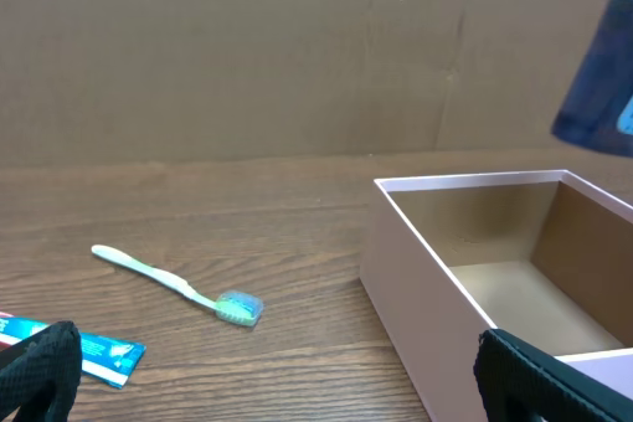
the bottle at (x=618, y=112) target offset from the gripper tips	Right: 19.4 cm, up: 1.7 cm, forward: 15.8 cm.
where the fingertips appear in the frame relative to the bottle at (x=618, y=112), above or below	Below.
